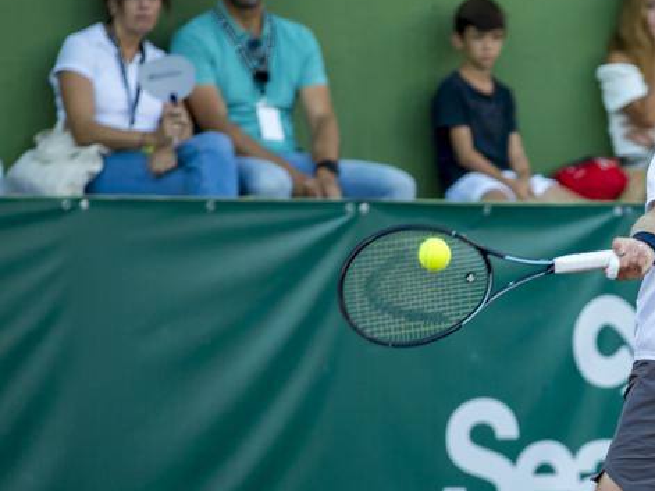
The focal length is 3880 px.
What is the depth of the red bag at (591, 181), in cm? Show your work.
Endpoints: (553, 177), (628, 179)
Actual size ≈ 36.8 cm
Apparent size = sqrt((628 - 553)^2 + (179 - 177)^2) = 75 px
Distance from the camera = focal length * actual size / apparent size = 3880 * 36.8 / 75 = 1903.8 cm
